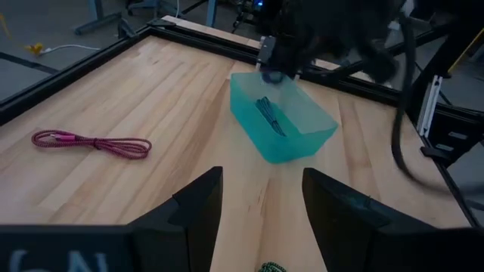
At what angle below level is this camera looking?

40°

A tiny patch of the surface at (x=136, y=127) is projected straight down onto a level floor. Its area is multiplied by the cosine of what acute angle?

0°

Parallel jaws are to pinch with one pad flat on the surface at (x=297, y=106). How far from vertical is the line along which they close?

88°

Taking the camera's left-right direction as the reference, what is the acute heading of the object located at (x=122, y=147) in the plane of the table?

0°

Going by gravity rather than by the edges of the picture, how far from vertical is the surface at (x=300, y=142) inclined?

1°

